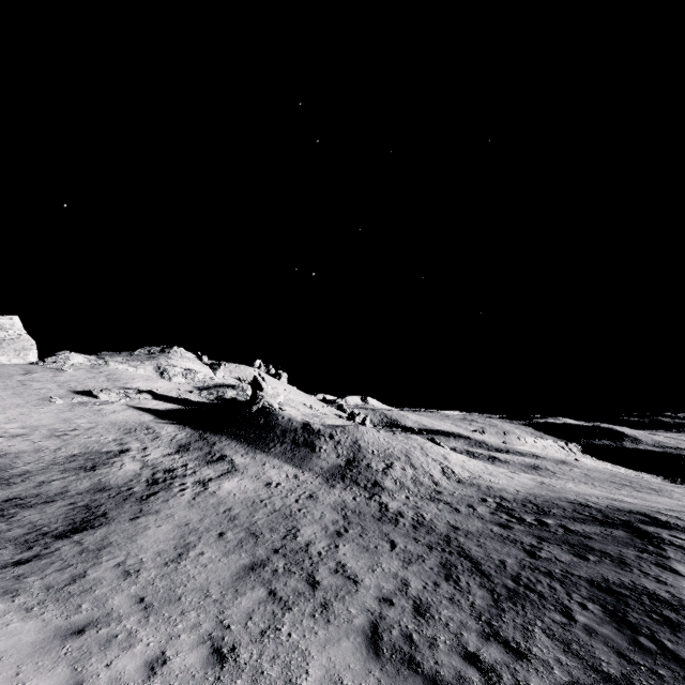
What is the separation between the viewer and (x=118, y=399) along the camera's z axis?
107ft

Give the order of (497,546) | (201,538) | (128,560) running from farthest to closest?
(497,546) → (201,538) → (128,560)

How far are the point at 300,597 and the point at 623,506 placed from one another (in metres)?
18.3

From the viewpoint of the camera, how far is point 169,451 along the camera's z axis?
23.2 m

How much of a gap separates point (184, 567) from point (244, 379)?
55.6m

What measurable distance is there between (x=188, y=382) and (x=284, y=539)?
40.0 metres

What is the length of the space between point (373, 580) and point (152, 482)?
12985 mm

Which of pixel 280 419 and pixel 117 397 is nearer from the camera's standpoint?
pixel 280 419

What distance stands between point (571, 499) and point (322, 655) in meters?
18.9

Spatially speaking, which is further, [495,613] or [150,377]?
[150,377]

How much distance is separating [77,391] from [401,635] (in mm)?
36132

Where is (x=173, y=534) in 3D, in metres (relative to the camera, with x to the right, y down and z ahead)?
(-5.66, 6.46, 11.51)

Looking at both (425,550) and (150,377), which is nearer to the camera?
(425,550)

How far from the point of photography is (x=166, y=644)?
643cm

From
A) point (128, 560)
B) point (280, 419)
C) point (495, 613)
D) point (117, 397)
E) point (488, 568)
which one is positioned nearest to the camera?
point (495, 613)

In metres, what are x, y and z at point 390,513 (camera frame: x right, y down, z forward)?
(2.17, 7.79, 15.62)

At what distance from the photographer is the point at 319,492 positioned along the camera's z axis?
17.7 metres

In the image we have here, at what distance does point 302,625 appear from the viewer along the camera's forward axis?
7344 mm

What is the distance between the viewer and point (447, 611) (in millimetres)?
8195

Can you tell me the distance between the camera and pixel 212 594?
8250mm

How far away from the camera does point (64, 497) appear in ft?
46.6

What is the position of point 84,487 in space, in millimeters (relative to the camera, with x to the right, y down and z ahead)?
(-11709, 6570, 15516)

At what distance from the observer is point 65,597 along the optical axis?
7.57 m
